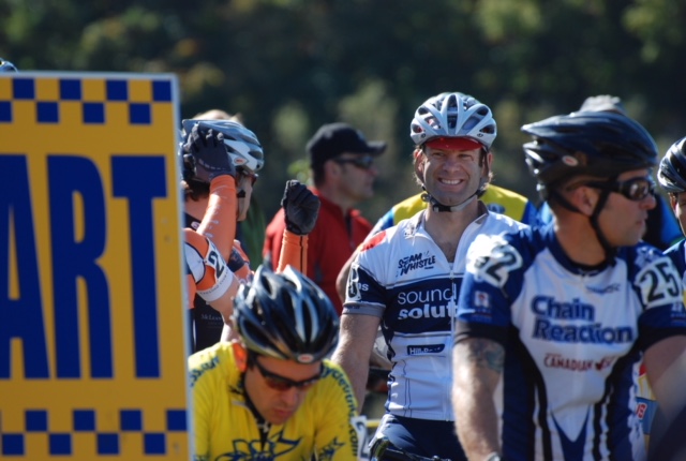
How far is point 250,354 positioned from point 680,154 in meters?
4.92

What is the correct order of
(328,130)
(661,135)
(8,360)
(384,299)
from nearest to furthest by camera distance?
1. (8,360)
2. (384,299)
3. (328,130)
4. (661,135)

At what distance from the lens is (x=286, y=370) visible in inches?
365

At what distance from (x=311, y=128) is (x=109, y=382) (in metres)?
49.8

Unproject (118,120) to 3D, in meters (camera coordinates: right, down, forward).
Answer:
(-0.65, -0.32, 8.45)

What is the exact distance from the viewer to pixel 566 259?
9.30 m

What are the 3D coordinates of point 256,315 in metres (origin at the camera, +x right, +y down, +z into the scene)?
(-0.28, 0.27, 9.36)

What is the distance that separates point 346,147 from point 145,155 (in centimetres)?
1226

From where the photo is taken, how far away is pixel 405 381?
12164 millimetres

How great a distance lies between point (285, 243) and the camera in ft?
44.9

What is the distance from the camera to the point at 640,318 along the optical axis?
9281 millimetres

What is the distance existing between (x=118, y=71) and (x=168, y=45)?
6.11 metres

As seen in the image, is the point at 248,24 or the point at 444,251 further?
the point at 248,24

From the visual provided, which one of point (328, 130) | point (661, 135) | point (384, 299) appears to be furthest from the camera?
point (661, 135)

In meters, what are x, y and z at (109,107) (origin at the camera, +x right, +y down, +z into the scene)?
(-0.67, -0.35, 8.42)

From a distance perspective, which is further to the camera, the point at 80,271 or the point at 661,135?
the point at 661,135

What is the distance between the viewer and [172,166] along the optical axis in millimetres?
8461

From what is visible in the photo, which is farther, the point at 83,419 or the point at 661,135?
the point at 661,135

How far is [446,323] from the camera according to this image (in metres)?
12.0

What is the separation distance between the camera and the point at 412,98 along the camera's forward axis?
5891cm

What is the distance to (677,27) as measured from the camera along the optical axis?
2068 inches

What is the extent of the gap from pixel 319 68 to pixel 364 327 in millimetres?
50604

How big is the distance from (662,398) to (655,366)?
146 millimetres
